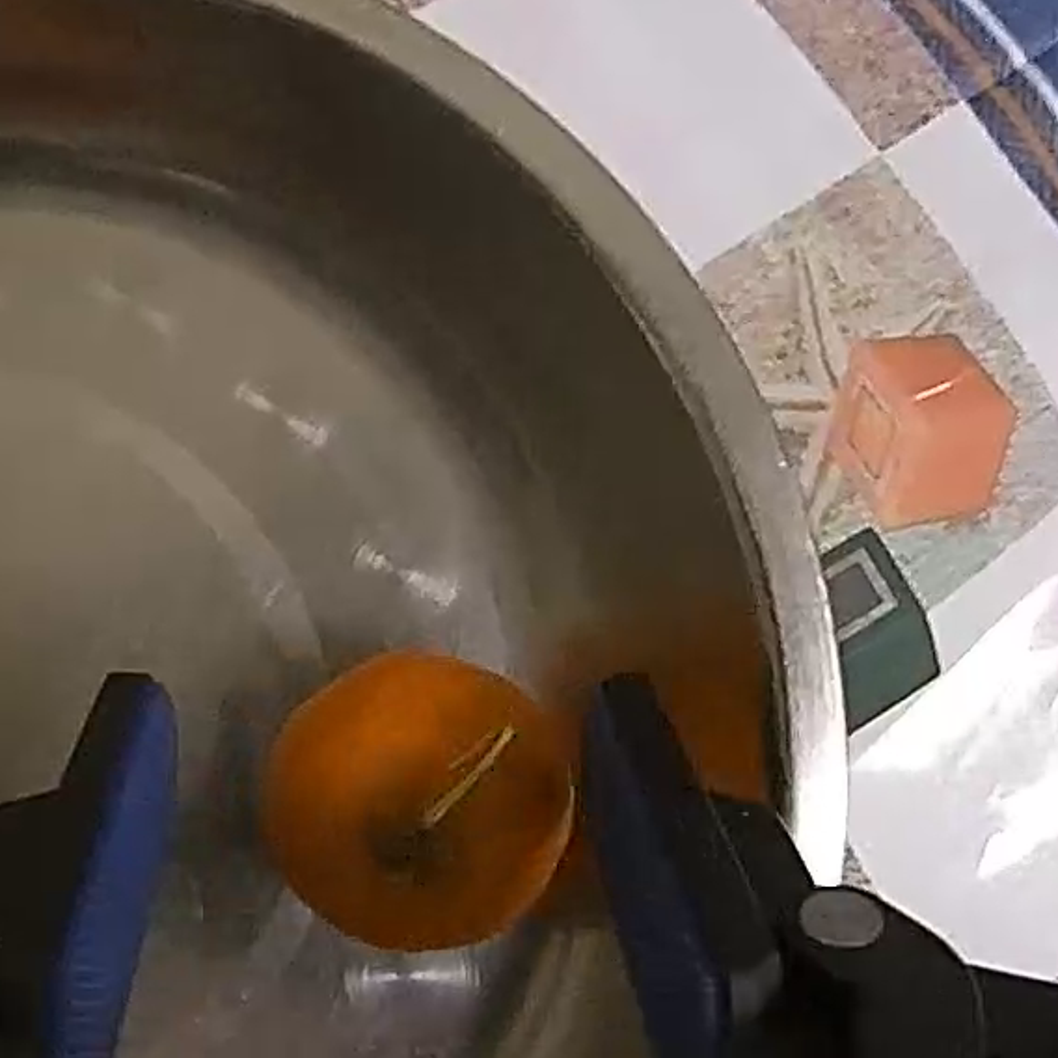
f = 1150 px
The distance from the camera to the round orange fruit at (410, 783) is 12.2 cm.
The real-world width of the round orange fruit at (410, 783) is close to 3.6 cm.
